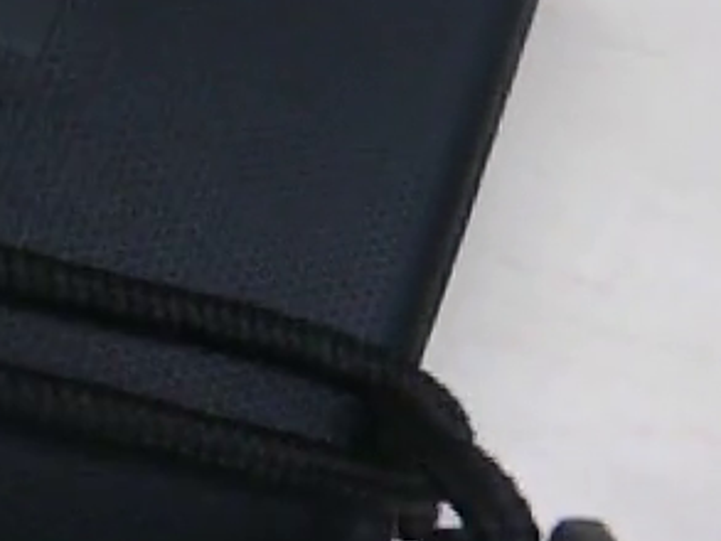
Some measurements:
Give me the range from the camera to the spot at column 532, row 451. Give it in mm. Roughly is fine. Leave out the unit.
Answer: 234
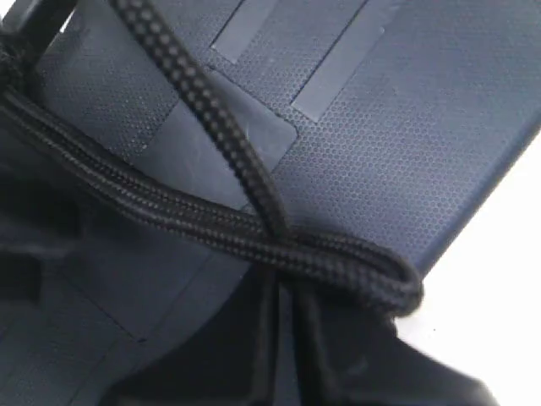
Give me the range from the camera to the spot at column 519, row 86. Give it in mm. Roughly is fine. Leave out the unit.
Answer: 135
